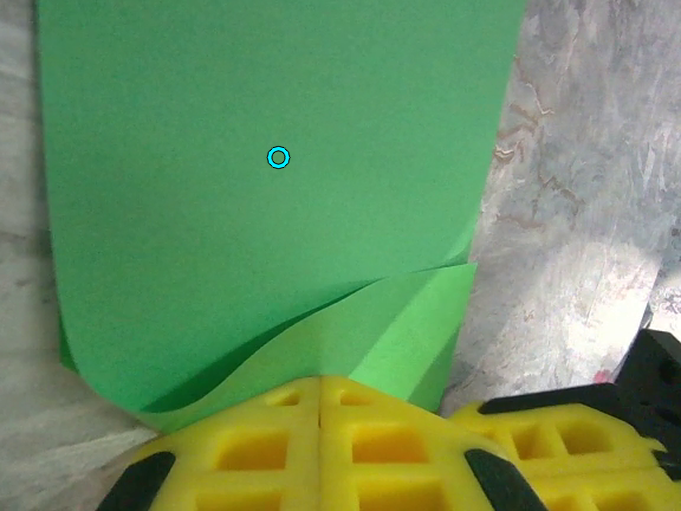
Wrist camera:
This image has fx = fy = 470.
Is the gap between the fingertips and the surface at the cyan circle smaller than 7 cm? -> yes
